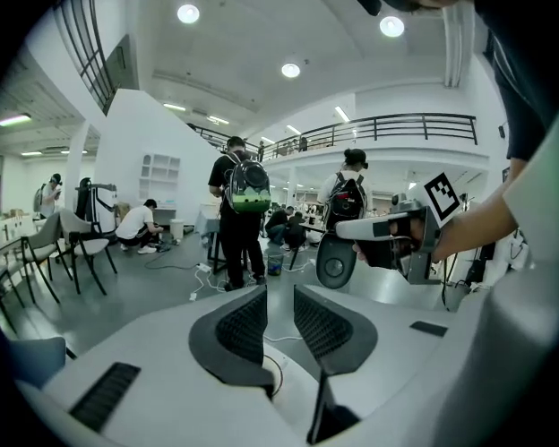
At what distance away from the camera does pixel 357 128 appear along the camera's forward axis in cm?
374.0

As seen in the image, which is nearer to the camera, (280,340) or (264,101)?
(280,340)

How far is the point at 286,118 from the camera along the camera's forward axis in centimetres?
667.4

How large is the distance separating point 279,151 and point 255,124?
3.399m

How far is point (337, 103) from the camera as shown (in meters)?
5.066

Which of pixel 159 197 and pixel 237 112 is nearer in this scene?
pixel 159 197

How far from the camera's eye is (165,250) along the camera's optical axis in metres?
2.323

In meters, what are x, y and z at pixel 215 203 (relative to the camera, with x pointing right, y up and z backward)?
(-2.372, 0.724, -4.730)

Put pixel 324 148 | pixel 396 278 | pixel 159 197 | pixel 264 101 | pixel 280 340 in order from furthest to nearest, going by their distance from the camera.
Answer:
pixel 264 101, pixel 324 148, pixel 159 197, pixel 396 278, pixel 280 340

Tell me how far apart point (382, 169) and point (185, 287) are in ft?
19.803

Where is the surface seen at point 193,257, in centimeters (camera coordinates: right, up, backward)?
(-163.3, -65.8, -232.0)

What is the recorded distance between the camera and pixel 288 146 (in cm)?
626.1

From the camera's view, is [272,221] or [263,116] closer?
[272,221]

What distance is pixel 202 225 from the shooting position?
5.286 ft

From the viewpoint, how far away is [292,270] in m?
2.582

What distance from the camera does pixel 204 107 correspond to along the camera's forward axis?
258.34 inches

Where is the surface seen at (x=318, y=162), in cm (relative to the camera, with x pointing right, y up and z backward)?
(145.8, 228.2, -470.8)

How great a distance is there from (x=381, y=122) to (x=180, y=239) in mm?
6918

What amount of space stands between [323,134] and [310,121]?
3.319m

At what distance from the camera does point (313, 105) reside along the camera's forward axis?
511.9cm

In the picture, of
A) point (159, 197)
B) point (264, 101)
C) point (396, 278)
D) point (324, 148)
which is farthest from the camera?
point (264, 101)

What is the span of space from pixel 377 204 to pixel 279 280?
984.3cm

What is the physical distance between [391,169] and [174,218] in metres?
7.307
